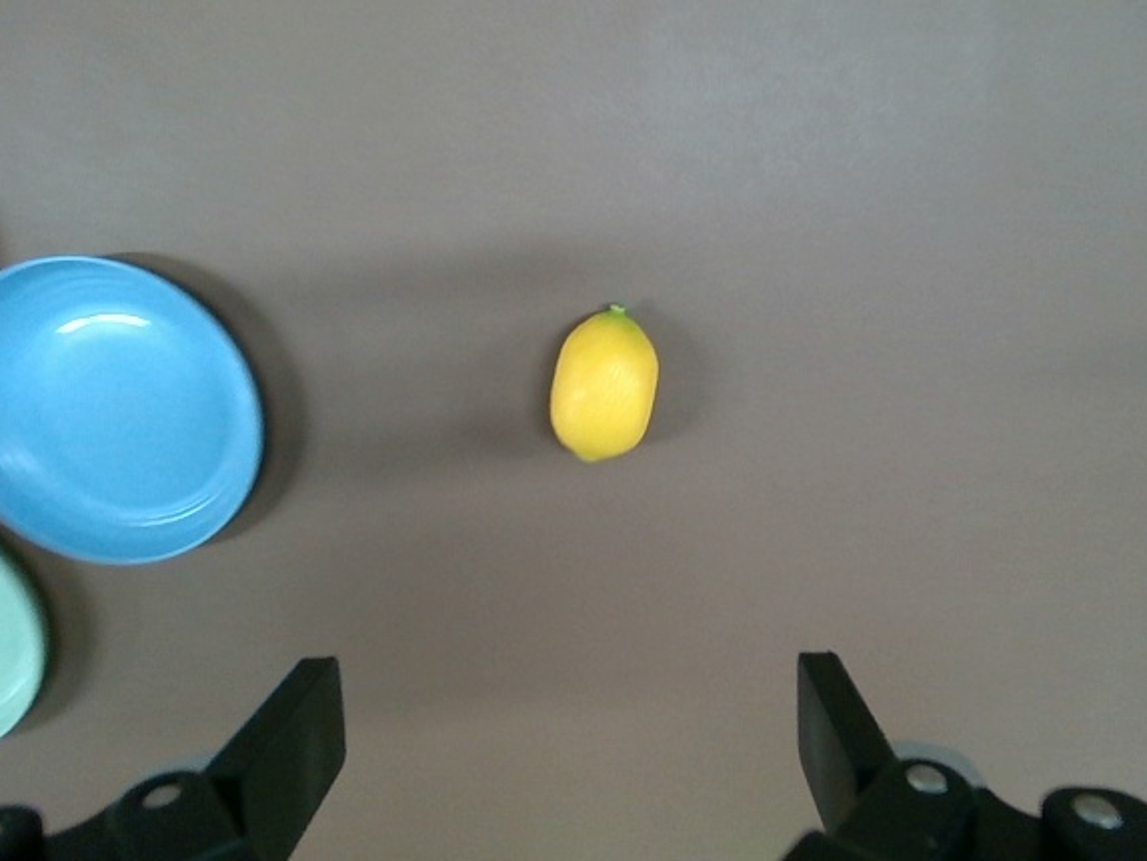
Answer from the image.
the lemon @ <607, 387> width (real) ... 6 cm
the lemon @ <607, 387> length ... 10 cm
